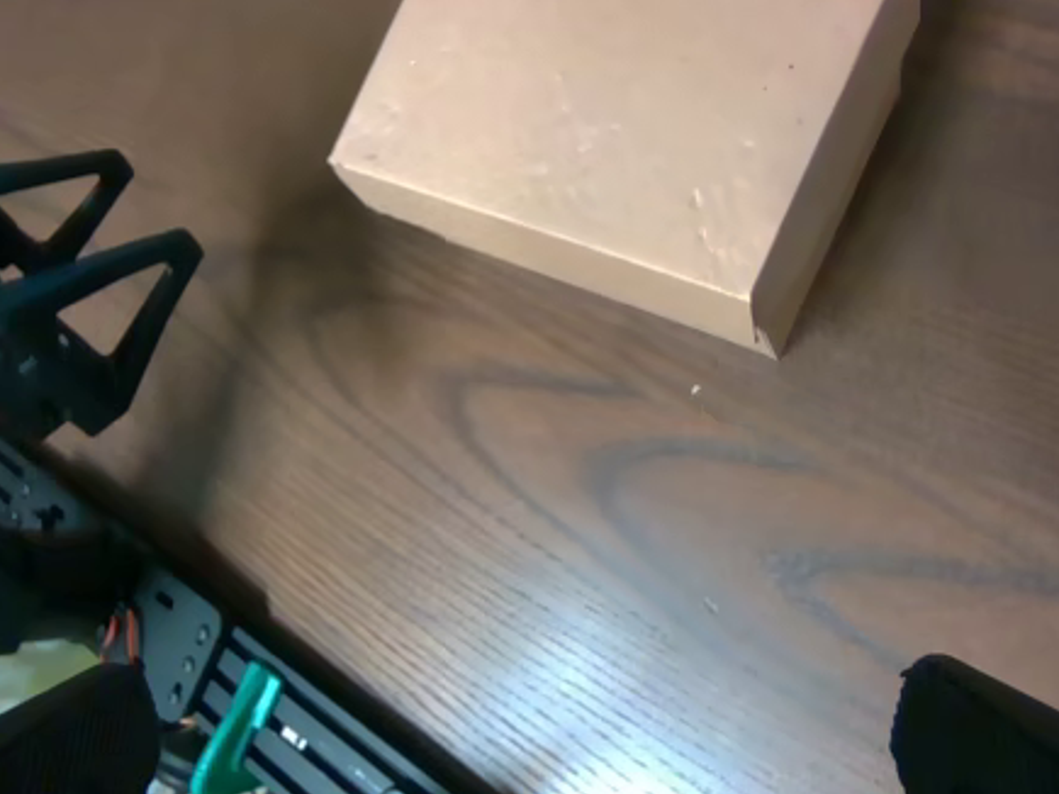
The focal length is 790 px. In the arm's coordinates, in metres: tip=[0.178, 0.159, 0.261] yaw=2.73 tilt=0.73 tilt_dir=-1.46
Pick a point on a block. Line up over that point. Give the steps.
Block: at (617, 135)
Spot straight below the gripper: (776, 620)
Offset right in the picture: about -0.034 m
Offset up in the picture: about 0.178 m
Picture right, in the arm's axes = (cos(yaw), sin(yaw)) = (cos(2.73), sin(2.73)) = (-0.916, 0.400)
Picture up, in the arm's axes = (-sin(yaw), cos(yaw)) = (-0.400, -0.916)
Move = offset right * picture right + offset up * picture up = -0.034 * (-0.916, 0.400) + 0.178 * (-0.400, -0.916) = (-0.040, -0.177) m
Target = tip + move = (0.178, 0.159) + (-0.040, -0.177) = (0.138, -0.018) m
Length of the move = sqrt((-0.040)^2 + (-0.177)^2) = 0.181 m
Lined up to begin with (within 0.02 m)? 0.181 >= 0.02, so no
